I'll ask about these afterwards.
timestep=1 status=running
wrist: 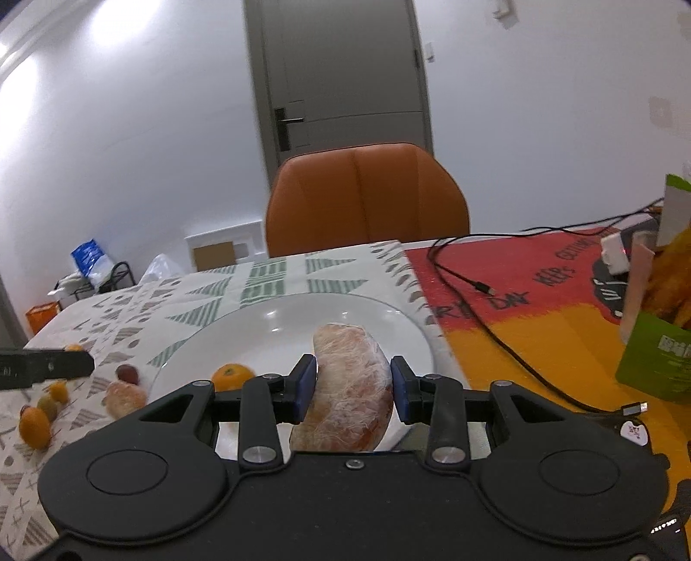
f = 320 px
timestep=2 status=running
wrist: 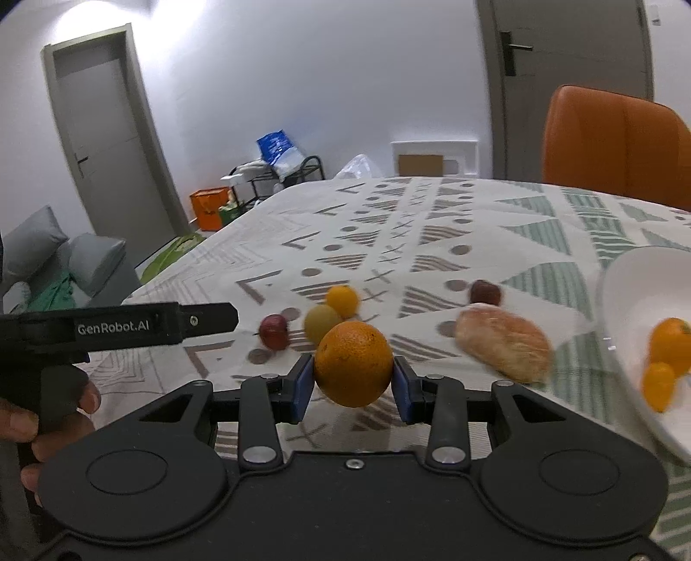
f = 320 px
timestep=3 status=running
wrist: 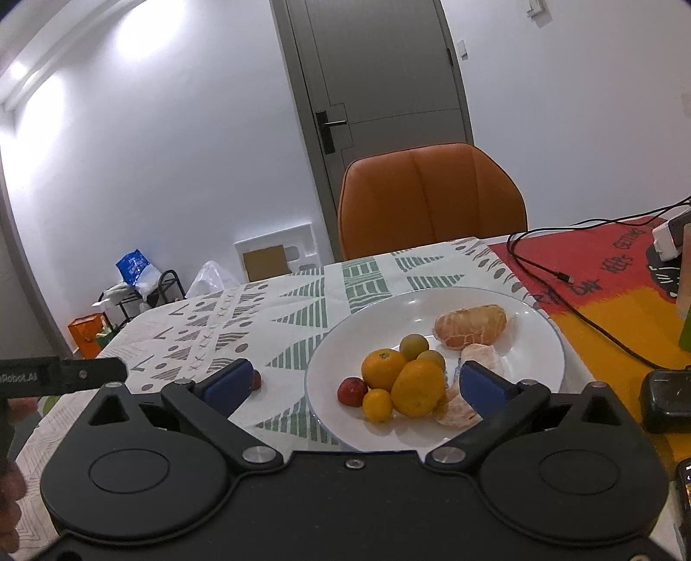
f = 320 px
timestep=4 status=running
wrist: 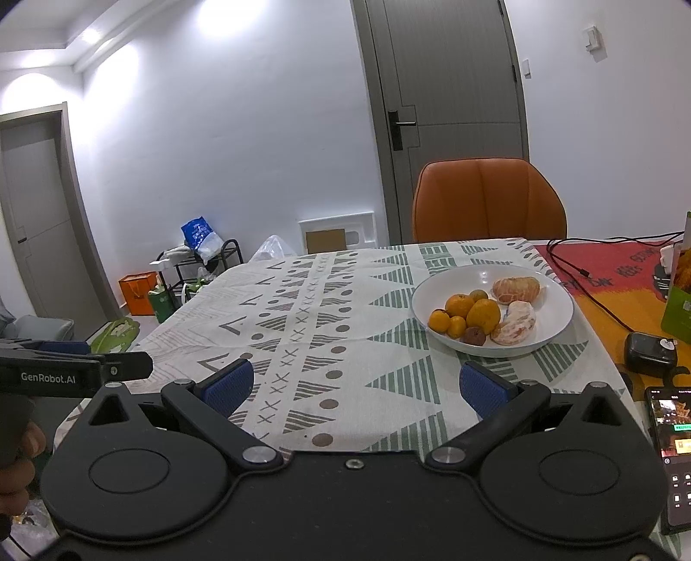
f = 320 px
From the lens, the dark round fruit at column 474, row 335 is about 33 cm away.
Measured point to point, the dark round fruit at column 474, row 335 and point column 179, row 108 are 229 cm apart.
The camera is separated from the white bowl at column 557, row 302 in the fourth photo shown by 35 cm.
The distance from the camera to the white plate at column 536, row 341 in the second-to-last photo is 23 cm.
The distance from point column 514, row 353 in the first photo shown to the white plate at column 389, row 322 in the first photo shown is 11 cm.
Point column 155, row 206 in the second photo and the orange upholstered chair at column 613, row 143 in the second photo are 292 cm apart.
